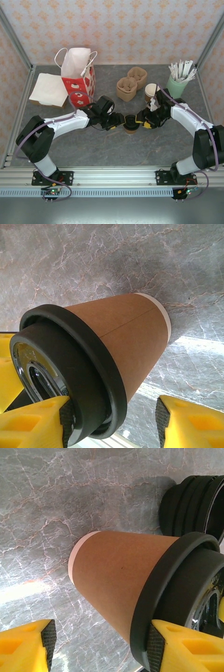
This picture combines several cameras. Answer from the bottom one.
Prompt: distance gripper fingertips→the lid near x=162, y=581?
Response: 3.8 centimetres

